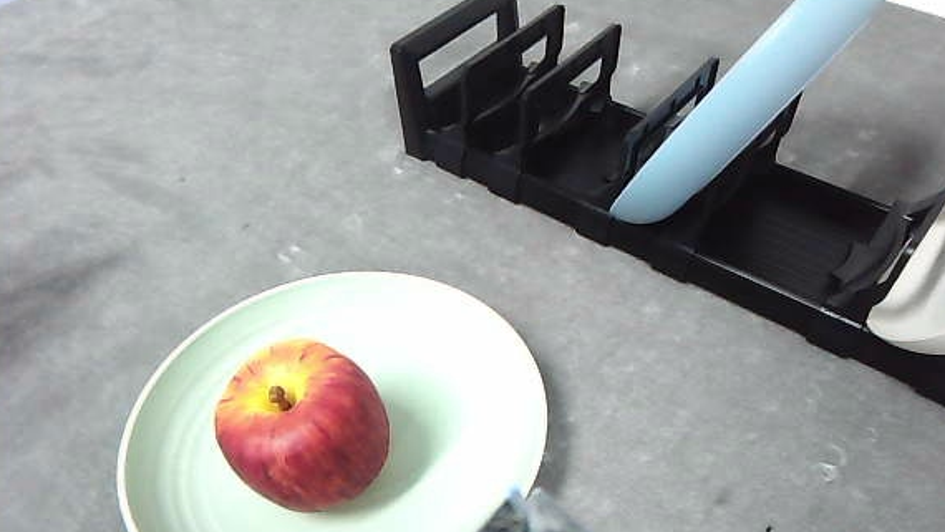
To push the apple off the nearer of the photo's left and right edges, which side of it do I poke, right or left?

right

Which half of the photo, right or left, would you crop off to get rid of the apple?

left

